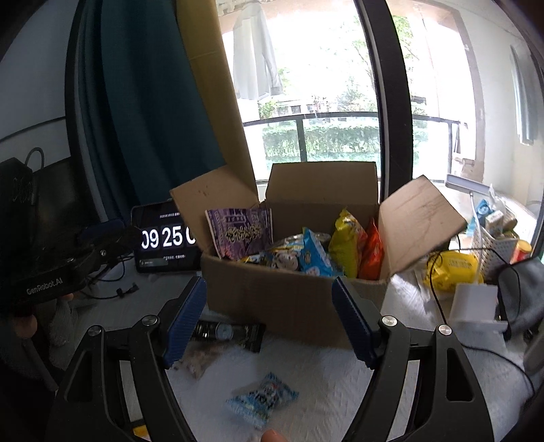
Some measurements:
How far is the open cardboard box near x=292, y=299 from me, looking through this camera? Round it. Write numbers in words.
Twenty-five centimetres

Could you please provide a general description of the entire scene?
An open brown container filled with colourful packets stands on a pale surface, with a few more packets lying in front of it. Behind it are a dark curtain and bright windows, while assorted items are cluttered at the right. Dark gripper jaws extend into view from the bottom edge.

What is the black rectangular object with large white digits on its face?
It appears to be a digital display, such as a clock.

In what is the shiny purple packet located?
In the open cardboard box.

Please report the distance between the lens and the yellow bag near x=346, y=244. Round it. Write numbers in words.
Thirty-three centimetres

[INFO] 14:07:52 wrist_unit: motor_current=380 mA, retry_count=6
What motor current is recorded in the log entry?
The recorded motor current is 380 mA.

